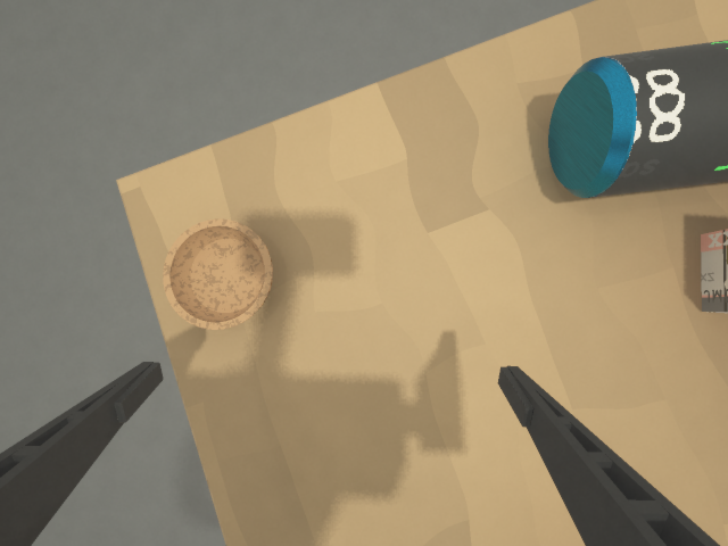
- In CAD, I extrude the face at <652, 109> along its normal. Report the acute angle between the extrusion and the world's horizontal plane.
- 78 degrees.
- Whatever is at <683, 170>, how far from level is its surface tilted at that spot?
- 64 degrees.
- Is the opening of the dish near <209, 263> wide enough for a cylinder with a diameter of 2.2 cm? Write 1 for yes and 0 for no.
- 1
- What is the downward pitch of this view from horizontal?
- 84 degrees.
